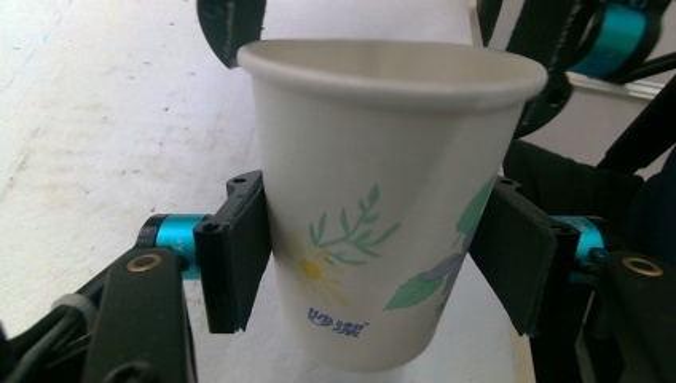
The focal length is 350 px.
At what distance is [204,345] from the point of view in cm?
15.1

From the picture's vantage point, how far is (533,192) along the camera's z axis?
32.0 cm

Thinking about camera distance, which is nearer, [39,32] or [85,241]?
[85,241]

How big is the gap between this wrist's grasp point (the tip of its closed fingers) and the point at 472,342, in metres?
0.092

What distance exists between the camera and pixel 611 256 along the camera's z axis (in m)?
0.066

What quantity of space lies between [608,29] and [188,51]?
0.782 ft

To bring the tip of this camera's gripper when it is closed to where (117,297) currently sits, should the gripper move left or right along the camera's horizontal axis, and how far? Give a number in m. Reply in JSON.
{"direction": "left", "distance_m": 0.046}

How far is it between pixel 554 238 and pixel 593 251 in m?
0.014

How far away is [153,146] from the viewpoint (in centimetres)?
19.9

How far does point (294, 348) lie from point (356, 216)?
11.1 cm

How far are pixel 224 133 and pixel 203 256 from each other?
0.496 feet

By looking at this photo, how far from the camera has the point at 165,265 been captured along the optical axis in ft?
0.206

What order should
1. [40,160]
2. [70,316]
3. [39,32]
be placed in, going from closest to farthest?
[70,316]
[40,160]
[39,32]

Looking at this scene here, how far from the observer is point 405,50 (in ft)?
0.333

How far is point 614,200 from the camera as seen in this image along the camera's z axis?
12.63 inches

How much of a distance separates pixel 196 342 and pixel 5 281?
0.096 meters

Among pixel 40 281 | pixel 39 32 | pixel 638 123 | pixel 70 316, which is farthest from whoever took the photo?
pixel 638 123

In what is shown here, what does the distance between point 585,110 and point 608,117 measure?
0.217 ft

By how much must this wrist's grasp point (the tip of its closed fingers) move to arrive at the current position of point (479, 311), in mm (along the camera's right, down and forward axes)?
(58, 50, 51)

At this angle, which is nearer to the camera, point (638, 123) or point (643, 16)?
point (643, 16)

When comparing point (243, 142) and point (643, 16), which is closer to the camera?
point (643, 16)

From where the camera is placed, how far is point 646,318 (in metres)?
0.053

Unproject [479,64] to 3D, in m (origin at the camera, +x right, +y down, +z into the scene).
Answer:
(0.035, -0.032, 0.087)

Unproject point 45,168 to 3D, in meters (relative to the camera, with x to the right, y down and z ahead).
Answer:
(-0.161, -0.013, 0.188)

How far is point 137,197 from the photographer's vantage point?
0.601ft

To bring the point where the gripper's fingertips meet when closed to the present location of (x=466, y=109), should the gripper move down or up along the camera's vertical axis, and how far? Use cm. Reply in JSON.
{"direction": "up", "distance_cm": 2.0}

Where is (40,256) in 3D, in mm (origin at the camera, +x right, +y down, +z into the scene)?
(-144, 31, 166)
